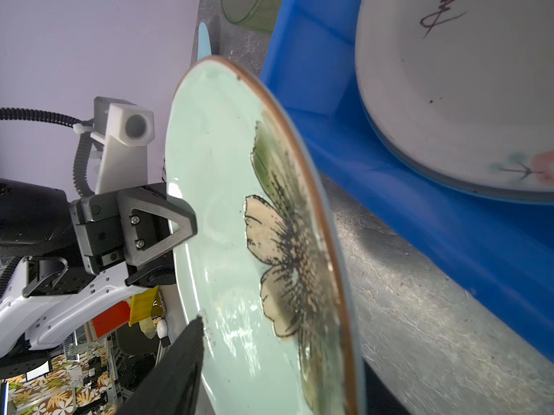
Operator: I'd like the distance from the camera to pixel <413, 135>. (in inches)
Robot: 6.4 inches
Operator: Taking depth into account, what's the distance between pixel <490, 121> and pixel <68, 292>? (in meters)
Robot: 0.433 meters
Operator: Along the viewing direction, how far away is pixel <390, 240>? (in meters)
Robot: 0.221 meters
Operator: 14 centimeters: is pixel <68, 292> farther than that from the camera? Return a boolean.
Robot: True
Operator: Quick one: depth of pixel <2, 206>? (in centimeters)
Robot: 18.8 centimeters
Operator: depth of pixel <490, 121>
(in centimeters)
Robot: 14.2 centimeters
